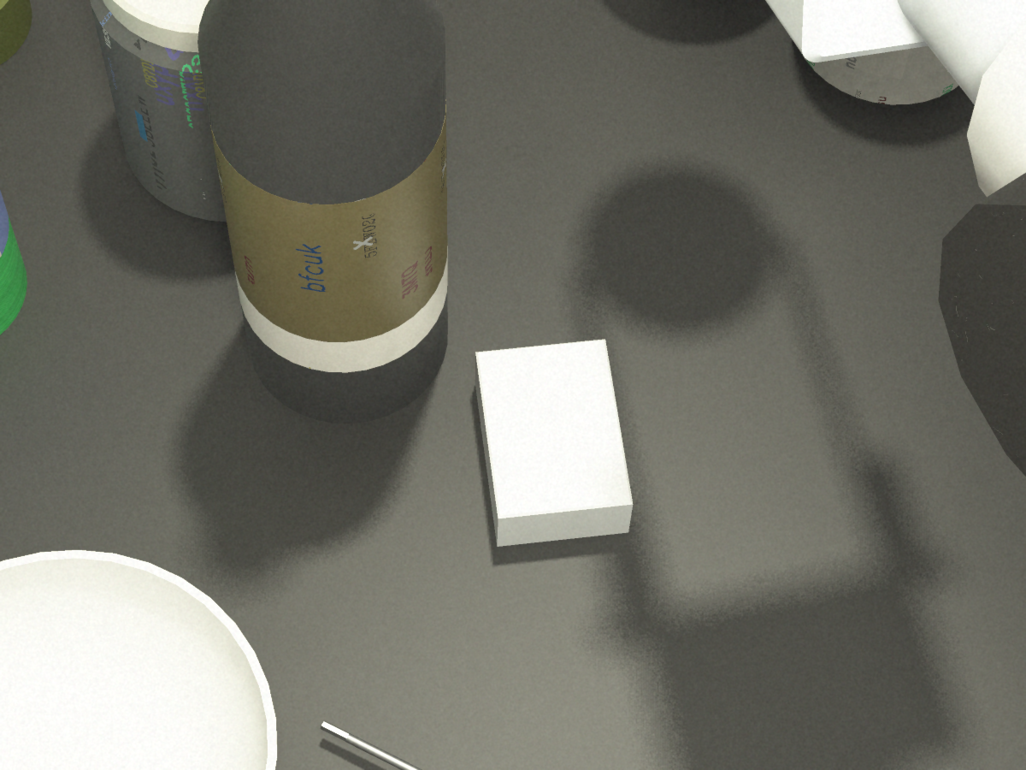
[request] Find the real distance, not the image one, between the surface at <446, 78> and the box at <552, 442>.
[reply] 0.184 m
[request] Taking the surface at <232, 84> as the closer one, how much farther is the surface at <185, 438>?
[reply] 0.160 m
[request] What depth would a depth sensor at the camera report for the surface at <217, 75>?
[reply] 0.680 m
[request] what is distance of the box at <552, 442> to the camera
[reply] 0.809 m
